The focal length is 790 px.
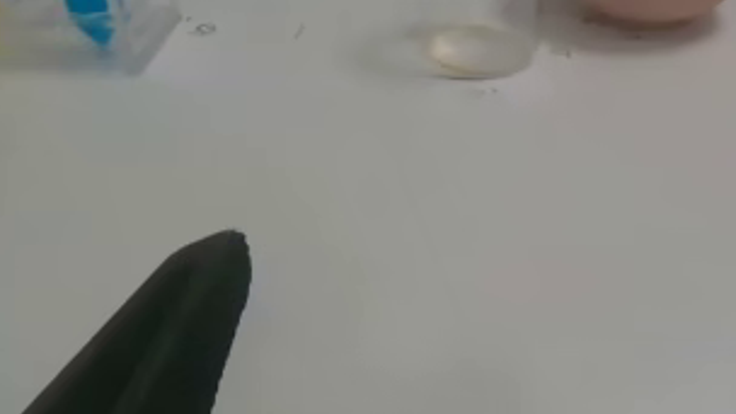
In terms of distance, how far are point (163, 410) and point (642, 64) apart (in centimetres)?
45.2

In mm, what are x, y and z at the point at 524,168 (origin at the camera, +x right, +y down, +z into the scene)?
(80, -20, 398)

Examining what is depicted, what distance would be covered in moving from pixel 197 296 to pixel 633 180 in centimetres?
31.8

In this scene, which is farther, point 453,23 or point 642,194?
point 453,23

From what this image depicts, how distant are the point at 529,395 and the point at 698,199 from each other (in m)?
0.15

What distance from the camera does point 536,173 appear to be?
0.39 m

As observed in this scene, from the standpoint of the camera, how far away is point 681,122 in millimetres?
426

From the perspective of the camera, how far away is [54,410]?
8.7cm

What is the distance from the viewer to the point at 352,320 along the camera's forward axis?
1.036ft

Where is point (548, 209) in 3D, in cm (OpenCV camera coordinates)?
(8.6, 0.1, 36.8)

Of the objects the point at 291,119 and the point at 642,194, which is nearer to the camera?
the point at 642,194

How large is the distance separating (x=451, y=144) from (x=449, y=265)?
9.9 cm

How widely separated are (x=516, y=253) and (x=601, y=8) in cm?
24.3

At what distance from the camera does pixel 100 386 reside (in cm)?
9.0

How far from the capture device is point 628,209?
364mm

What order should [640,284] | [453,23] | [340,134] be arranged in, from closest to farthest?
1. [640,284]
2. [340,134]
3. [453,23]

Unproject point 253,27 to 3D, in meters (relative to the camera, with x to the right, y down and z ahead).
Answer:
(-0.073, -0.116, 0.550)

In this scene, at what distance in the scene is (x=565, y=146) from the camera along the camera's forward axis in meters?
0.41

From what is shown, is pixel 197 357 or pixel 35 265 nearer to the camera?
pixel 197 357

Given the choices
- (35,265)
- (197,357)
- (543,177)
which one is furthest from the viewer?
(543,177)

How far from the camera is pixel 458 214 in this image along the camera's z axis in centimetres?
36.8

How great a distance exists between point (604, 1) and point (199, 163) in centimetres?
27.5

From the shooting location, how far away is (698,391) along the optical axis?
10.68 inches
